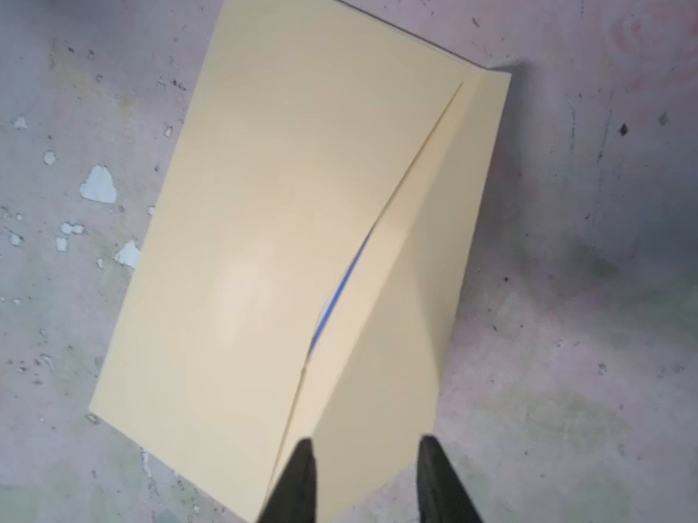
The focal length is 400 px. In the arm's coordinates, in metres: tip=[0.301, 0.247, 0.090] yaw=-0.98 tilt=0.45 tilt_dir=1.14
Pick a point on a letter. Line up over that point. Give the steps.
Letter: at (336, 300)
Spot straight below the gripper: (400, 342)
Error right in the image: about -0.024 m
Error up in the image: about 0.018 m
Image right, in the arm's axes = (cos(yaw), sin(yaw)) = (cos(-0.98), sin(-0.98)) = (0.557, -0.830)
Image up, in the arm's axes = (-sin(yaw), cos(yaw)) = (0.830, 0.557)
Move = error right * image right + error up * image up = -0.024 * (0.557, -0.830) + 0.018 * (0.830, 0.557) = (0.002, 0.030) m
New position = tip + move = (0.301, 0.247) + (0.002, 0.030) = (0.303, 0.277) m
Distance to move = sqrt(0.002^2 + 0.030^2) = 0.030 m
Lined up before the move (within 0.02 m)? 0.030 >= 0.02, so no
